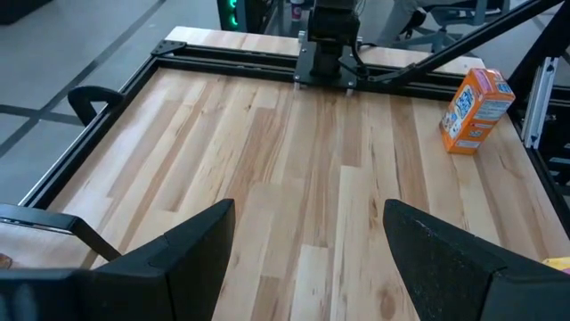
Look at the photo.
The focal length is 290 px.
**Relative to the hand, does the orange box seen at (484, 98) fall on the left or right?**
right

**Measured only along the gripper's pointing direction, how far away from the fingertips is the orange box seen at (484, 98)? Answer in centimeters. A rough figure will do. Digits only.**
31

